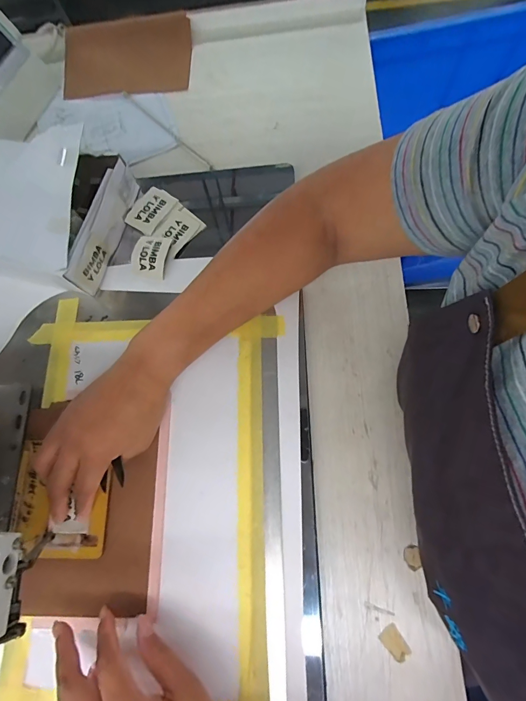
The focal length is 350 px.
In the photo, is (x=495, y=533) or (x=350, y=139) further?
(x=350, y=139)

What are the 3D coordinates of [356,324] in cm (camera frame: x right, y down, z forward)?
(10.2, -2.9, 37.9)

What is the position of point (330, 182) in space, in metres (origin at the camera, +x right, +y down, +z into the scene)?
(0.056, -0.139, 0.286)

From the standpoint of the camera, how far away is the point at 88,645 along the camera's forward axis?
29.7cm

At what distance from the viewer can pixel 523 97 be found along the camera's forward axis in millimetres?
178

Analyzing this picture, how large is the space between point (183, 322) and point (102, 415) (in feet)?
0.346

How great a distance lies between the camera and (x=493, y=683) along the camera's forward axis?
205 millimetres

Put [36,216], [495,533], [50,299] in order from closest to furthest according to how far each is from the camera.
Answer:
[495,533] → [36,216] → [50,299]

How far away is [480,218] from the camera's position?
21.6 centimetres

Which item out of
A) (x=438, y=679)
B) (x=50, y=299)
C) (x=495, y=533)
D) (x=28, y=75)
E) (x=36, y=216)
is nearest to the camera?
(x=495, y=533)

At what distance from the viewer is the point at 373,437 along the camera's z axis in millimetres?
343

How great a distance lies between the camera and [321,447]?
34.4cm

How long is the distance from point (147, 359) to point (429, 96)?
74.1 cm

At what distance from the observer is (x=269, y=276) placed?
31.2 centimetres

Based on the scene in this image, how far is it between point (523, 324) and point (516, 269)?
0.133 feet

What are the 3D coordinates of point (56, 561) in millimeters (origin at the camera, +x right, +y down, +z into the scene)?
(-189, 193, 317)

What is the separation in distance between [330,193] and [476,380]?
182 mm

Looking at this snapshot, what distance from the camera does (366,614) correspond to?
0.999 feet

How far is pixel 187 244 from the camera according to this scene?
1.340ft

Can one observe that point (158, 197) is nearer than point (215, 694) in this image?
No

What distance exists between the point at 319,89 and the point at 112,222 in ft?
1.067

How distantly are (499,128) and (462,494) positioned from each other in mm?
209

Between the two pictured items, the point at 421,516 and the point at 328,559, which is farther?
the point at 328,559
